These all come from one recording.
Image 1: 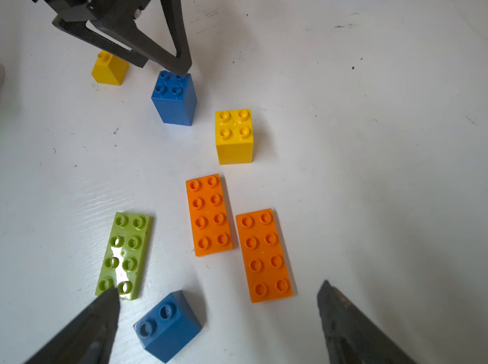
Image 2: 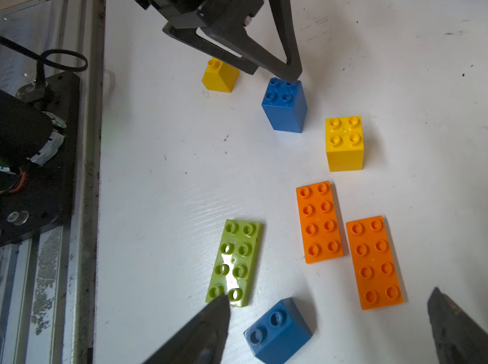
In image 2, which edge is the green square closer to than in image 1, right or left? right
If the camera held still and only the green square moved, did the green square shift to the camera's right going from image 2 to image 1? no
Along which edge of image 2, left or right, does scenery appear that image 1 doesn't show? left
